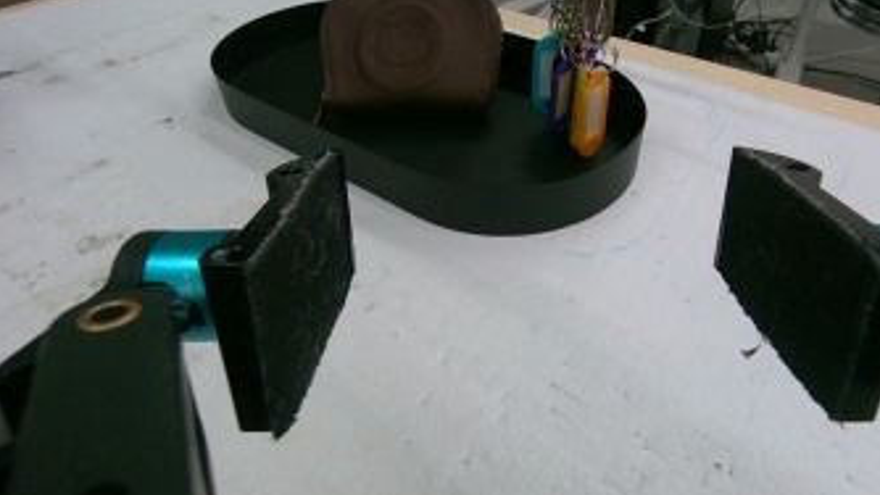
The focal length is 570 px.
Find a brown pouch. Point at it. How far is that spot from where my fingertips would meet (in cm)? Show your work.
Where the fingertips would meet: at (534, 261), depth ≈ 11.2 cm
Brown pouch: at (409, 27), depth ≈ 33.8 cm
Forward = object depth − fingertip depth = 33.8 − 11.2 = 22.6 cm
Right of the fingertips ≈ -5.6 cm
Down from the fingertips ≈ -12.2 cm
Distance = √(forward² + right² + down²) = √(22.6² + (-5.6)² + (-12.2)²) = 26.3 cm
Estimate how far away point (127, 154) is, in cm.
33.6
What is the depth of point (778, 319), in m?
0.093
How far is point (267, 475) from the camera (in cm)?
18.9
